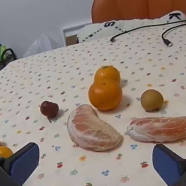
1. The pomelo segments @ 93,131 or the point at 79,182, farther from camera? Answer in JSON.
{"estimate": "pomelo segments @ 93,131"}
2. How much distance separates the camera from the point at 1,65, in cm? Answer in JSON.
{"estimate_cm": 182.2}
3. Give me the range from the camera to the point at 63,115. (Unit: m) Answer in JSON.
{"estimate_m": 0.312}
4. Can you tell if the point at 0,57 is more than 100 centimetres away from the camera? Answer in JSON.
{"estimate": true}
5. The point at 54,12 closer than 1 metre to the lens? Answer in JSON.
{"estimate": false}
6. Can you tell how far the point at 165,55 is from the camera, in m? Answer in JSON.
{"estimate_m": 0.392}
